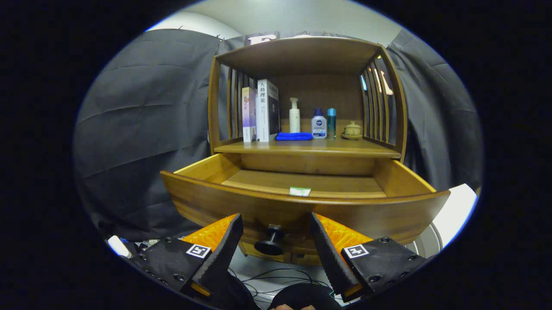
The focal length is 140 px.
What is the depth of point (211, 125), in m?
0.387
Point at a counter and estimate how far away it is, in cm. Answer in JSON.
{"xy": [310, 148], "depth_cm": 34.4}
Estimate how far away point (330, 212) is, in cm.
13.2
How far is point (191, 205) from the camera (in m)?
0.211
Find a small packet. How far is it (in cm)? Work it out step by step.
Position in the image: (300, 191)
Edge pixels: (289, 190), (310, 192)
Apparent size = √((310 - 289)² + (192 - 190)²) = 21 px
Physical size ≈ 5.1 cm
Distance from the camera = focal length · physical size / apparent size = 140 · 5.1 / 21 = 34.0 cm
